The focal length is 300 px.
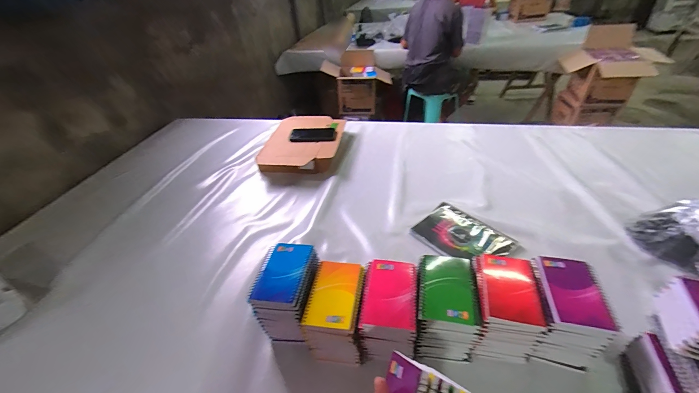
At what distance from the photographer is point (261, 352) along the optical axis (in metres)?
0.57

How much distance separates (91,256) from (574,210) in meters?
1.29

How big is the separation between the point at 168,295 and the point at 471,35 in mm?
2390

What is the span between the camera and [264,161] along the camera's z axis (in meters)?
0.98

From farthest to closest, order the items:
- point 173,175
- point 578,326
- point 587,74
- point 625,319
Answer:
1. point 587,74
2. point 173,175
3. point 625,319
4. point 578,326

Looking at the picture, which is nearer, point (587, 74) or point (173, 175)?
point (173, 175)

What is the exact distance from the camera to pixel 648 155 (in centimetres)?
93.7

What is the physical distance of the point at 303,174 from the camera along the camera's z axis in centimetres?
98.2

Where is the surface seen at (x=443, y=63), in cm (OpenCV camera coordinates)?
(60.6, -85.5, 190.9)

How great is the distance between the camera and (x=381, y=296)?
505 millimetres

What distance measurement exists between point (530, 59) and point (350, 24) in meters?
1.44

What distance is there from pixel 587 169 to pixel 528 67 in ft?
5.33

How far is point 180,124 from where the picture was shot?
4.418ft

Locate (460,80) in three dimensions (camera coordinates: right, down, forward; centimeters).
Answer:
(72.5, -75.5, 192.7)

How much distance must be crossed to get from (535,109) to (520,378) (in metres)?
2.37

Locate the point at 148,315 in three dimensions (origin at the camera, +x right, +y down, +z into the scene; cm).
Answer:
(-46.2, 27.2, 68.0)

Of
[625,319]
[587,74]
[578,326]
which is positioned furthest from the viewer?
[587,74]

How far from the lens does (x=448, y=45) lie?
5.921 ft

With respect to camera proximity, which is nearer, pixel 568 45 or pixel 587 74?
pixel 587 74

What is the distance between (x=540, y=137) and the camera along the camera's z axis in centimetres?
108.6

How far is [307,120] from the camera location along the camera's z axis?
1.18 metres

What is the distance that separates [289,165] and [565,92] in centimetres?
207.4

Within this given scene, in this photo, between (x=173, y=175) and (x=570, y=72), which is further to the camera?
(x=570, y=72)
